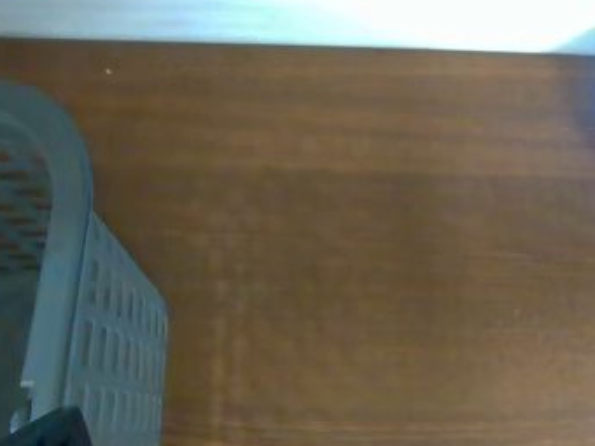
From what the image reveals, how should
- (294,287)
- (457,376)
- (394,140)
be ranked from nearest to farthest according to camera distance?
(457,376)
(294,287)
(394,140)

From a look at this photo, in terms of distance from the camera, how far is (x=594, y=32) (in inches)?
22.28

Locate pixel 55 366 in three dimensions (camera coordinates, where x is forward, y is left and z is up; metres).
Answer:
(0.263, 0.105, -0.063)

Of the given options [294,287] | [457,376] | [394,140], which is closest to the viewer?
[457,376]

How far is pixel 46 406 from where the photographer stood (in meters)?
0.255

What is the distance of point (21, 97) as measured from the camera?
1.021 ft

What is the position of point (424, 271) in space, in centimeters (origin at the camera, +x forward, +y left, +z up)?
(54.2, -12.4, -4.8)

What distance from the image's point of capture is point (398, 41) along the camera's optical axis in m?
0.624

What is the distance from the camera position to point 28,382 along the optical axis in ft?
0.850

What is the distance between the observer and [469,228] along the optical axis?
0.550 metres

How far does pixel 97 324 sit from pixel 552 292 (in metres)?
0.396

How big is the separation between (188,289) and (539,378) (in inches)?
13.51

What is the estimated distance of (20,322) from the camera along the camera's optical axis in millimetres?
561

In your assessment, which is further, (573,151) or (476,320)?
(573,151)

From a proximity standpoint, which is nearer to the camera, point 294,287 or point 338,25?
point 294,287

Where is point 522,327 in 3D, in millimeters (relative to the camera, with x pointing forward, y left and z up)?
(510, -212, -99)

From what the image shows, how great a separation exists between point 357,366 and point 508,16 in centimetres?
38.2

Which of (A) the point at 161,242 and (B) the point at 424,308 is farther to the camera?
(A) the point at 161,242

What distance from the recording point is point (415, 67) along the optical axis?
0.620 m

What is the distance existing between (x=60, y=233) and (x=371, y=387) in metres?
0.323

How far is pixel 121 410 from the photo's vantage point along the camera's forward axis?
15.87 inches

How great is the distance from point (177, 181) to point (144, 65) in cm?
15.0

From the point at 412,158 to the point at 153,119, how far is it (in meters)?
0.281
